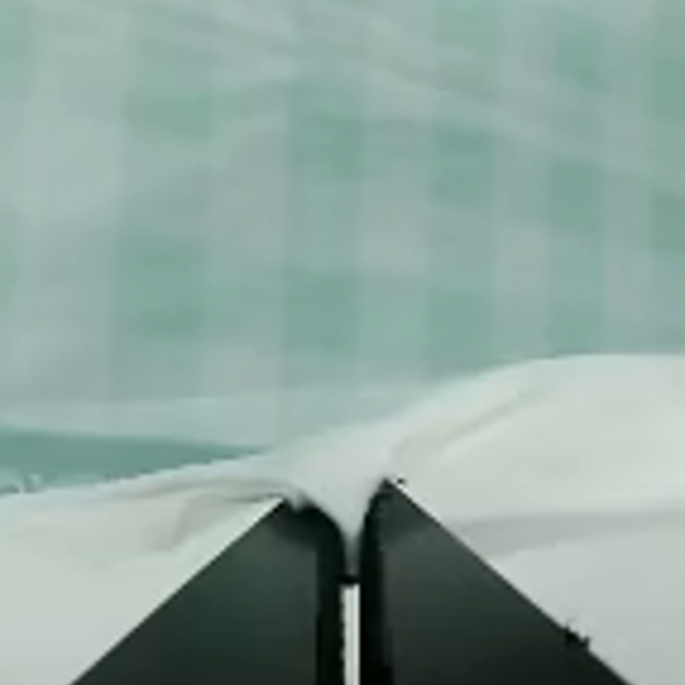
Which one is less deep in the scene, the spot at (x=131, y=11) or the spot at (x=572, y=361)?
the spot at (x=131, y=11)
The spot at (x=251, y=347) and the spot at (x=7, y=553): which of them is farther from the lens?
the spot at (x=251, y=347)
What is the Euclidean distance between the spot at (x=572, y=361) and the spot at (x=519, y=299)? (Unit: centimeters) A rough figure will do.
5 cm
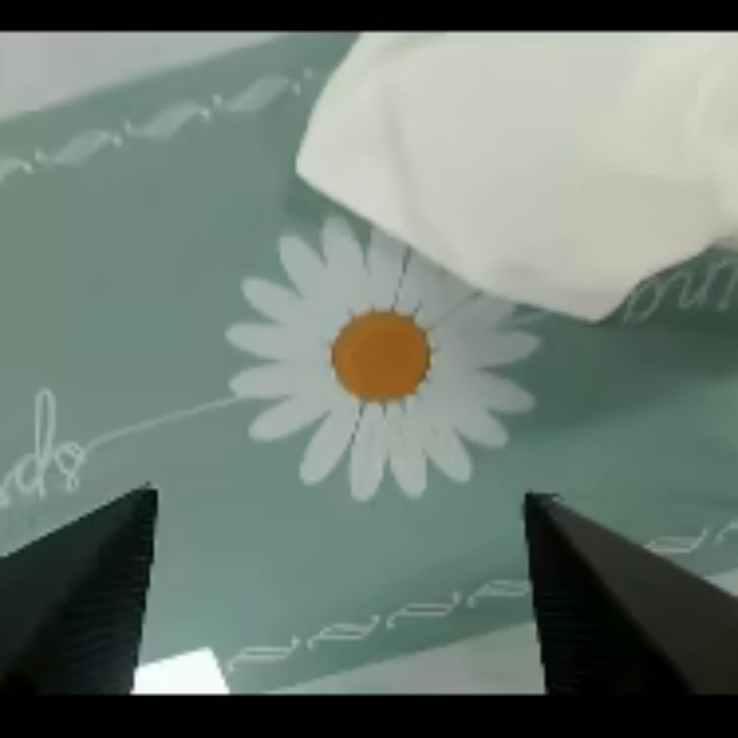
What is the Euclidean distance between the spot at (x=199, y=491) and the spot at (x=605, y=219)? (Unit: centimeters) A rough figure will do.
19 cm
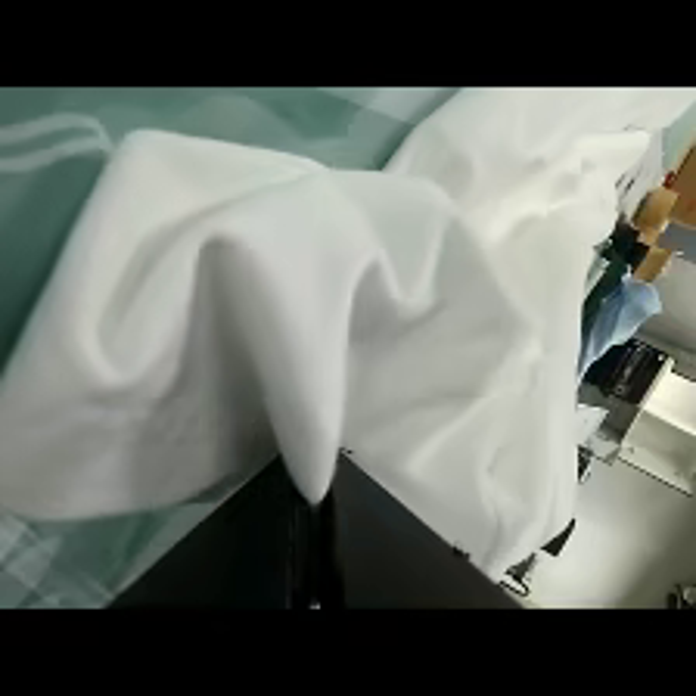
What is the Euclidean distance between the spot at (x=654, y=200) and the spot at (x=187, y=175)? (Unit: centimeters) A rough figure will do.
163 cm
